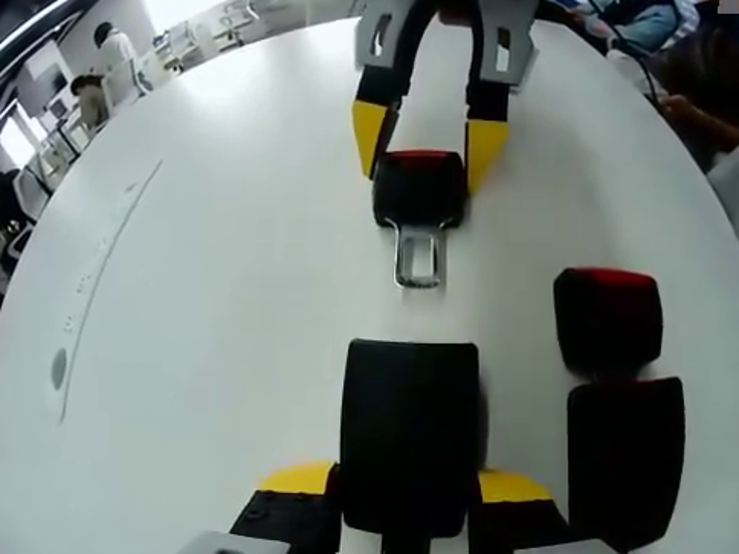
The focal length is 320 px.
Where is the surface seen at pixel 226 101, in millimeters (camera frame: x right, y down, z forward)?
(-190, -234, 349)

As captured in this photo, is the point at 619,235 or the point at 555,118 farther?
the point at 555,118

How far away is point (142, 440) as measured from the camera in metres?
0.143

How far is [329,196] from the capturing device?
20.4 centimetres

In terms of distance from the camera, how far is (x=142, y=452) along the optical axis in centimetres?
13.9

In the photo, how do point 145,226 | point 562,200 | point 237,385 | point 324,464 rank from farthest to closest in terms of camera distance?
point 145,226, point 562,200, point 237,385, point 324,464

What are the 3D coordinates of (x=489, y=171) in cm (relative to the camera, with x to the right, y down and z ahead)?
(7.6, -7.0, 19.2)

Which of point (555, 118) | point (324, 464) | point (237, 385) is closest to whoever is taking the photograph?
point (324, 464)

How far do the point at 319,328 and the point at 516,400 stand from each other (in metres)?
0.099

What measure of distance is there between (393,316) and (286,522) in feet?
0.348

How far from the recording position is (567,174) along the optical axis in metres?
0.182

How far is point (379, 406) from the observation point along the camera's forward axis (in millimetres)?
104

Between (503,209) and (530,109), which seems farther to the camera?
(530,109)

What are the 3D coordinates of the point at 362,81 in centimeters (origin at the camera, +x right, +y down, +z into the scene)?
(-0.7, -11.6, 16.5)

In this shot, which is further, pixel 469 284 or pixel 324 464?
pixel 469 284

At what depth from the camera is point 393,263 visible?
0.168 metres

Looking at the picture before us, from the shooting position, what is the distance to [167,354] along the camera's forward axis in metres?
0.169

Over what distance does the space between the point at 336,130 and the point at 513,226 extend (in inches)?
6.37

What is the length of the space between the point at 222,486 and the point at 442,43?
0.488 metres

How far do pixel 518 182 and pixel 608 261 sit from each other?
0.246 ft

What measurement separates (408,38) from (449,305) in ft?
0.510

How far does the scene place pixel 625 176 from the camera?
0.175 meters

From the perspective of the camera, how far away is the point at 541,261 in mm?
153
